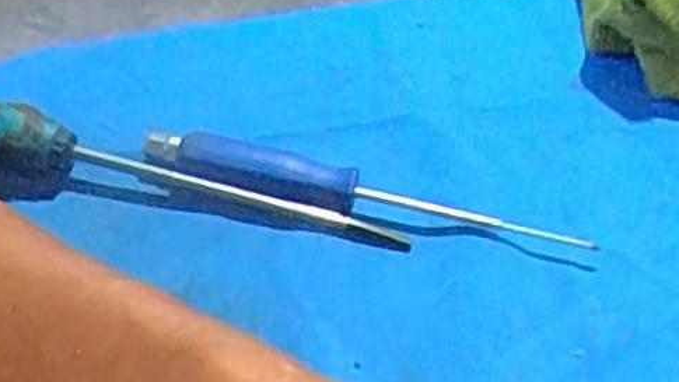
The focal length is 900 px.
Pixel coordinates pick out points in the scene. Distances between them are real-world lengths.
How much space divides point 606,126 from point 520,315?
121 millimetres

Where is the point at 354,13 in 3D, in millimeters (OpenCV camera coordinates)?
(8, -93, 469)

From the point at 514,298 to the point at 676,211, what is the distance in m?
0.093

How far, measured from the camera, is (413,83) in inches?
17.13

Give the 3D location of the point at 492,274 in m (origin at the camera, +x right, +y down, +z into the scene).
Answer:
(0.063, 0.035, 0.372)

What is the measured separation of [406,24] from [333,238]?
0.144 meters

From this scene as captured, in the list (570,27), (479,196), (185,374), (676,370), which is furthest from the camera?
(570,27)

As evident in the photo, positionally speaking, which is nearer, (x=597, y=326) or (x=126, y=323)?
(x=126, y=323)

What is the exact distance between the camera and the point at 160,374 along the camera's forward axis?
0.848 ft

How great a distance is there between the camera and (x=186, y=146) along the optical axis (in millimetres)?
387

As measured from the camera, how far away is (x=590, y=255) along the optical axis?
377mm

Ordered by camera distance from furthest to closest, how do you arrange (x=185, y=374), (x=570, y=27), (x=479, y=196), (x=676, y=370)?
(x=570, y=27)
(x=479, y=196)
(x=676, y=370)
(x=185, y=374)

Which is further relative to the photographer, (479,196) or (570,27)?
(570,27)

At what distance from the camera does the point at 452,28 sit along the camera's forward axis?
0.468 m

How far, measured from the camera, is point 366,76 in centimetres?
43.6

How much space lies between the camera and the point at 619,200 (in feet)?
1.308

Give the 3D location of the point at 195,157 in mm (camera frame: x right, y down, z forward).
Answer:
(-61, -14, 384)

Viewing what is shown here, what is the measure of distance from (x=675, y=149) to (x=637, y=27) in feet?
0.204

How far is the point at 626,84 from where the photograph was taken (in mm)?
445

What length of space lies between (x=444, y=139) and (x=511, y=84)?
5.2cm

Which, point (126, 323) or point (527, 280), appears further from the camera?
point (527, 280)

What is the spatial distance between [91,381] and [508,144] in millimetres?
222

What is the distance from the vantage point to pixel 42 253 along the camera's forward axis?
28.8 centimetres
